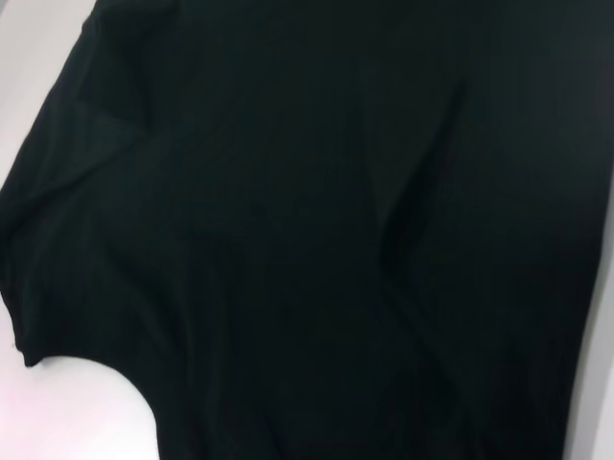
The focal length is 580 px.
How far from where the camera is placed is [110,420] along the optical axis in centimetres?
34.6

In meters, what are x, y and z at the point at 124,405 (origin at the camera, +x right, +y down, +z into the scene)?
(-0.110, 0.102, 0.343)

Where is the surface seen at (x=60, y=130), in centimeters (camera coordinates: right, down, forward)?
(-21.4, -8.6, 49.8)

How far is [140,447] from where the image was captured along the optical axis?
0.325 m

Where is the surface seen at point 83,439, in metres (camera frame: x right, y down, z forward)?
(-0.137, 0.125, 0.353)

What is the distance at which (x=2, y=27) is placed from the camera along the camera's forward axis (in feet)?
2.231

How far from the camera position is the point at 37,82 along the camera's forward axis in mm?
557

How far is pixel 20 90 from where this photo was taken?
0.576m

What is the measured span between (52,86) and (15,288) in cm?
19.2

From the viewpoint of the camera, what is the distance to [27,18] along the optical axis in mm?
641

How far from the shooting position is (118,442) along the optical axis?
13.21 inches

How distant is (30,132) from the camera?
1.740ft

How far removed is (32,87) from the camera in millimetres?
563
